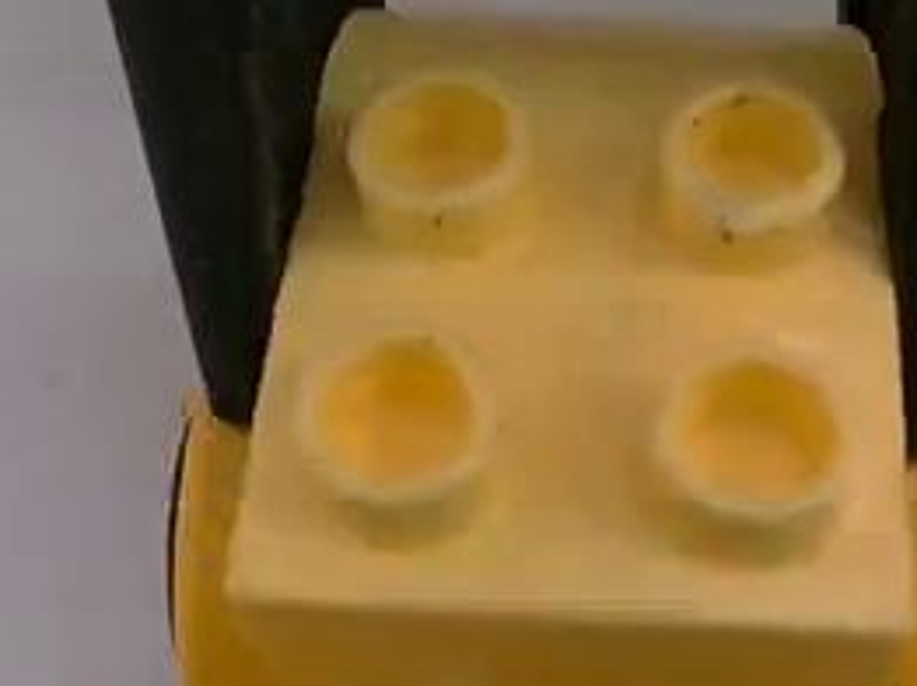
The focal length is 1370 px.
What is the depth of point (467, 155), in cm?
7.8
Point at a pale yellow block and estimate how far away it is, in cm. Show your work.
Position in the image: (470, 544)
Edges: (268, 363), (898, 386)
Span in pixels = sqrt((898 - 268)**2 + (386 - 363)**2) = 630 px
Actual span ~ 3.3 cm
Distance from the camera = focal length * actual span / span in pixels = 1370 * 3.3 / 630 = 7.2 cm
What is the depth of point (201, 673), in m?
0.085
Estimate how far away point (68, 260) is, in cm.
13.8
